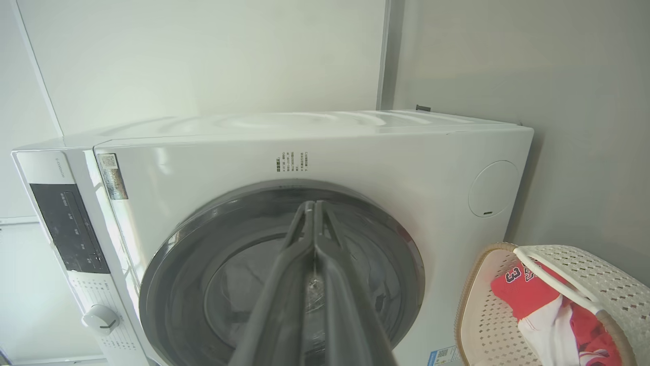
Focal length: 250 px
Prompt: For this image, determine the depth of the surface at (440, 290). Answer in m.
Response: approx. 0.512 metres

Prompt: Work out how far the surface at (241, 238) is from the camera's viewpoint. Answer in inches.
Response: approx. 15.6 inches

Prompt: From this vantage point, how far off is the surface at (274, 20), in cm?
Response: approx. 79.0 centimetres

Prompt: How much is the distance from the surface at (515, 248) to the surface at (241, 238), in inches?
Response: approx. 16.2 inches

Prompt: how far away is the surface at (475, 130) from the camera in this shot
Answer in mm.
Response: approx. 409 millimetres

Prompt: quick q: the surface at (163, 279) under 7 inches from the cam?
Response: no

